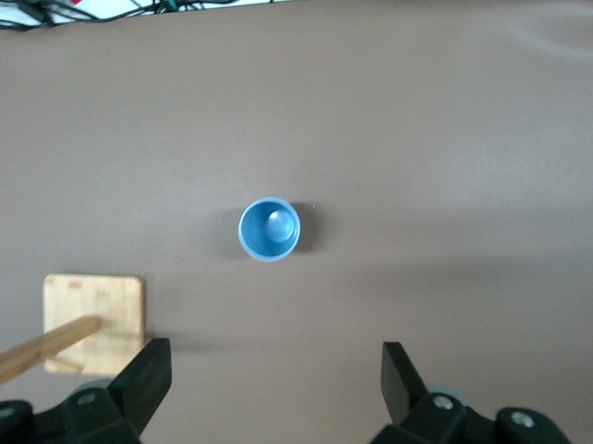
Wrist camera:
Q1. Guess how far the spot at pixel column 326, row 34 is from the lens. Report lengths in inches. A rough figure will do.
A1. 21 inches

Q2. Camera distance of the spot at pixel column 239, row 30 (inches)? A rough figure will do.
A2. 22 inches

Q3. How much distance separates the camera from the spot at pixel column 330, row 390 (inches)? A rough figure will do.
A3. 22 inches

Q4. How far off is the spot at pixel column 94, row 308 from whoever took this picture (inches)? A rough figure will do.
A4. 23 inches

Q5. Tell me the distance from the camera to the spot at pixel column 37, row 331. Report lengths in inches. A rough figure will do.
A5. 23 inches

